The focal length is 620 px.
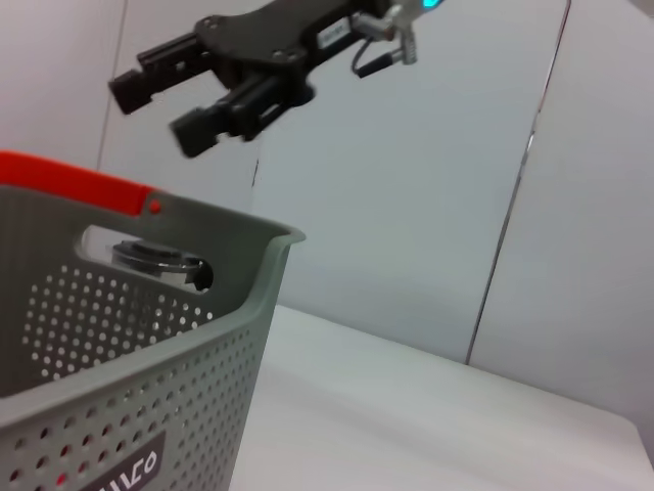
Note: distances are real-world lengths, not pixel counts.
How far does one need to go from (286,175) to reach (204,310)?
1.831 ft

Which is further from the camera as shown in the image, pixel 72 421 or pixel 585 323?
pixel 585 323

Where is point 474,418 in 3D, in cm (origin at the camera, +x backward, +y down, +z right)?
(-69.1, 18.6, 17.0)

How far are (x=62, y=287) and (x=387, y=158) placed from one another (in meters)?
0.56

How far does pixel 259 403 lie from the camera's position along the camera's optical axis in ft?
1.97

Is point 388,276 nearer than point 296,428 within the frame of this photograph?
No

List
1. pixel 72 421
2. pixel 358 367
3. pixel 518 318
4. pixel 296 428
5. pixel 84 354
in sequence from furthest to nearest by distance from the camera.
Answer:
pixel 518 318 → pixel 358 367 → pixel 296 428 → pixel 84 354 → pixel 72 421

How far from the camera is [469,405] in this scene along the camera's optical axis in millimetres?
727

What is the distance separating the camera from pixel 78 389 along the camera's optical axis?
7.72 inches

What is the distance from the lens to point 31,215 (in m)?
0.46

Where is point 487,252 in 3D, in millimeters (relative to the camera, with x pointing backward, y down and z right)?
(-878, 3, 236)

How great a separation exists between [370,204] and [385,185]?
0.04 meters

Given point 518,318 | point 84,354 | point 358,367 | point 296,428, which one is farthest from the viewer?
point 518,318

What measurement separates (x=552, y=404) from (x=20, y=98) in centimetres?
69.0

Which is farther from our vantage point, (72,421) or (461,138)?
(461,138)

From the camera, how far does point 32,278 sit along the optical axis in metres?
0.46

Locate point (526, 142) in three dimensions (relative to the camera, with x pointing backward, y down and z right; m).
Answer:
(-0.853, -0.146, 0.281)

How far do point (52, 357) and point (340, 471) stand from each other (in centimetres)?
24.1

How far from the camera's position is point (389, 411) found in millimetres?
653

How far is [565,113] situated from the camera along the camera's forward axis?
0.83 meters

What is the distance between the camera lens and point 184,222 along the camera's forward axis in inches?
17.15

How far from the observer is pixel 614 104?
32.11 inches

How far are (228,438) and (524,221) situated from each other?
617mm
